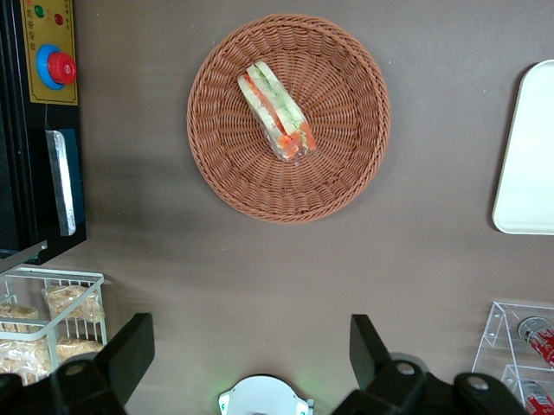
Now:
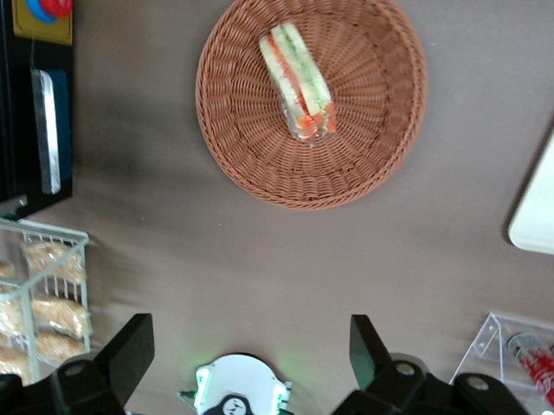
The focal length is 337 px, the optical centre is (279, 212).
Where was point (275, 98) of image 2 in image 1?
[258, 127]
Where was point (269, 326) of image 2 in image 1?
[283, 343]
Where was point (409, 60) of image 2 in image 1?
[369, 78]
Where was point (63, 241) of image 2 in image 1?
[81, 283]
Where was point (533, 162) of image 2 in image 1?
[501, 152]
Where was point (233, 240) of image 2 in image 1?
[237, 262]
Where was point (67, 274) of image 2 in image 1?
[86, 314]
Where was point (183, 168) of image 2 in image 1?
[184, 200]
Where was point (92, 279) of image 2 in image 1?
[110, 317]
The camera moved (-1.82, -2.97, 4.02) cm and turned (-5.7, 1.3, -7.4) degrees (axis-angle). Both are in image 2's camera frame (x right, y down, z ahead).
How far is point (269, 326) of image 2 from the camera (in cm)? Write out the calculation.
Same point in image 1: (283, 343)
Lens distortion: small
With the camera's turn undone = (283, 343) rotated by (5.7, -1.3, 7.4) degrees = (261, 305)
Disparity in y = 305 - 326 = -21 px
Pixels from centre = 305 - 212 = 93 px
Depth = (focal length * move down - pixels from centre * move ahead) / disparity = (337 * (-2.97) - 93 * 4.02) / (-21) = (-1000.89 - 373.86) / (-21) = -1374.75 / (-21) = 65.5 cm
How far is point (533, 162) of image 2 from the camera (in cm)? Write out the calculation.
Same point in image 1: (501, 152)
Lens distortion: small
With the camera's turn undone = (501, 152) rotated by (5.7, -1.3, 7.4) degrees = (502, 147)
Disparity in x = 502 - 533 = -31 px
Pixels from centre = 502 - 279 = 223 px
Depth = (focal length * move right - pixels from centre * move ahead) / disparity = (337 * (-1.82) - 223 * 4.02) / (-31) = (-613.34 - 896.46) / (-31) = -1509.8 / (-31) = 48.7 cm
